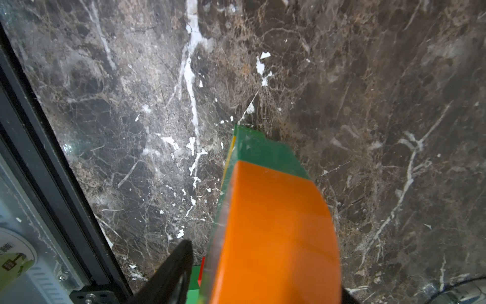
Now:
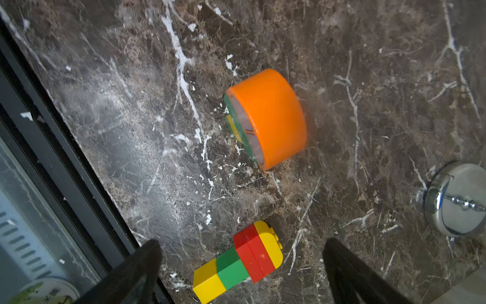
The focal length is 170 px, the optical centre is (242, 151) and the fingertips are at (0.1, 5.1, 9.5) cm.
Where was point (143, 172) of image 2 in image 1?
[116, 164]
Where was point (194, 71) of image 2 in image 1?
[207, 60]
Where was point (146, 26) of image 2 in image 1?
out of view
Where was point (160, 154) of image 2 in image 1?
[139, 151]
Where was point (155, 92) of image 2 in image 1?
[147, 72]
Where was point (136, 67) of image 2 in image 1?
[126, 27]
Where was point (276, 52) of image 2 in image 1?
[336, 71]
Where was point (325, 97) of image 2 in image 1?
[377, 155]
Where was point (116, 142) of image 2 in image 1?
[87, 119]
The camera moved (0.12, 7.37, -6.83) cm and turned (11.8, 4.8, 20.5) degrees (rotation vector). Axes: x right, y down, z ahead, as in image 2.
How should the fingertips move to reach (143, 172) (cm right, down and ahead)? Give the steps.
In image 1: (116, 164)
Lens distortion: small
With the camera's turn undone = (116, 164) rotated by (-11.8, -4.8, -20.5) degrees = (104, 255)
Disparity in y = 255 − 172 = 83 px
Pixels from centre = 255 − 151 = 104 px
Depth = (focal length × move down − pixels from centre × move ahead) / disparity = (170 × 7.37 − 104 × (-6.83)) / 83 = (1252.9 − (-710.32)) / 83 = 1963.22 / 83 = 23.7 cm
Right of the camera = (x − centre x) × depth / focal length = (143 − 242) × 23.7 / 170 = -13.8 cm
Down from the camera = (y − centre y) × depth / focal length = (172 − 151) × 23.7 / 170 = 2.9 cm
Offset = (right, down, depth) − fingertips = (-13.8, 2.9, 23.7) − (0.1, 5.1, 9.5) = (-13.9, -2.2, 14.2) cm
Is that point where the fingertips would close? no
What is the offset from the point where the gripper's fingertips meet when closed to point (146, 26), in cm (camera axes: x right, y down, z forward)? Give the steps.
In image 1: out of view, so can't triangulate
Estimated depth ≈ 21.2 cm
Right of the camera ≈ -11.9 cm
Down from the camera ≈ -14.5 cm
Offset = (right, down, depth) − fingertips = (-11.9, -14.5, 21.2) − (0.1, 5.1, 9.5) = (-12.0, -19.6, 11.7) cm
Is that point where the fingertips would close? no
